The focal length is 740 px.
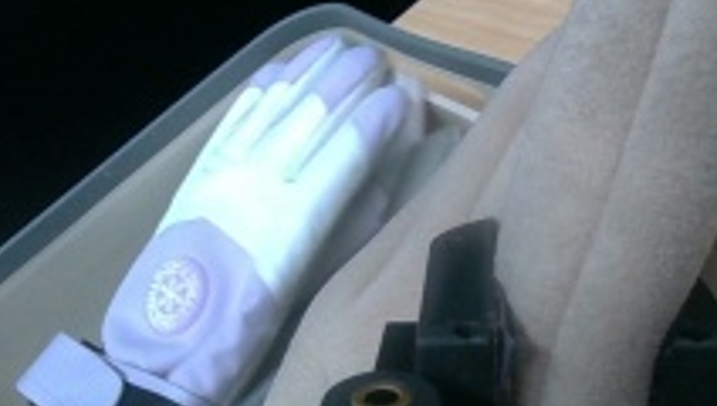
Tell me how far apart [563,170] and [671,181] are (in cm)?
1.2

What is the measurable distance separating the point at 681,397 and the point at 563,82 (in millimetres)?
37

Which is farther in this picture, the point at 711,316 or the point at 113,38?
the point at 113,38

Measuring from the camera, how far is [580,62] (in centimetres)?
7.8

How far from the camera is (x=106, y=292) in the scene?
1.223ft

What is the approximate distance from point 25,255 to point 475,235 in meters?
0.309

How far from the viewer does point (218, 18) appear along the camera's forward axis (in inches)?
45.29

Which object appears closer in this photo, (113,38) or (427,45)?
(427,45)

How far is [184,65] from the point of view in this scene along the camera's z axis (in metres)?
1.158

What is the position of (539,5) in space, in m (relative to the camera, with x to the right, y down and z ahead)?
(0.111, -0.120, 0.444)

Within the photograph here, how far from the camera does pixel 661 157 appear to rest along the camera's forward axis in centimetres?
7.3

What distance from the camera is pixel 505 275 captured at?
0.087 meters

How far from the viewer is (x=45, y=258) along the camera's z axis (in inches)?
14.21

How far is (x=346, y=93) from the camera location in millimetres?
313

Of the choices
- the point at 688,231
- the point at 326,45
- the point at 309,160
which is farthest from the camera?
the point at 326,45

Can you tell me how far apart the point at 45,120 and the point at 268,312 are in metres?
0.946

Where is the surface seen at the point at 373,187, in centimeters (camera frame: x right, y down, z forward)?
(0.7, -0.6, 29.4)

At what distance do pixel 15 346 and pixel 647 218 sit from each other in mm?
349

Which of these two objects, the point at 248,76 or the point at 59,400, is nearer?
the point at 59,400

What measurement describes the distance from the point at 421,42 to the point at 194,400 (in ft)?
0.527

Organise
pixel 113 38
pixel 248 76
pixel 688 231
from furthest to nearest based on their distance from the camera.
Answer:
1. pixel 113 38
2. pixel 248 76
3. pixel 688 231

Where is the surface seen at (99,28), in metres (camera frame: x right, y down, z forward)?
(-0.345, -0.235, 1.086)

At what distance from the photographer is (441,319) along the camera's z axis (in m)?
0.080
